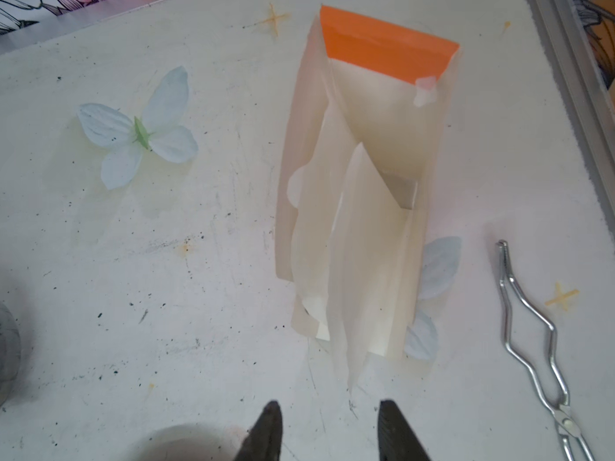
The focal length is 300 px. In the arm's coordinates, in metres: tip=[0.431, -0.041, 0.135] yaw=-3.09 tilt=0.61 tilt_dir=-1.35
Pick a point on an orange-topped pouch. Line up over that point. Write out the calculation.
Orange-topped pouch: pixel (387, 51)
Going straight down, the gripper lands at: (347, 345)
Error right in the picture ≈ 0.023 m
Error up in the picture ≈ 0.116 m
Picture right, in the arm's axes = (cos(yaw), sin(yaw)) = (cos(-3.09), sin(-3.09)) = (-0.999, -0.052)
Picture up, in the arm's axes = (-sin(yaw), cos(yaw)) = (0.052, -0.999)
Move = error right × picture right + error up × picture up = 0.023 × (-0.999, -0.052) + 0.116 × (0.052, -0.999) = (-0.017, -0.117) m
New position = tip + move = (0.431, -0.041) + (-0.017, -0.117) = (0.414, -0.158) m
Length of the move = √((-0.017)² + (-0.117)²) = 0.118 m
Lined up before the move (within 0.02 m)? 0.118 ≥ 0.02, so no
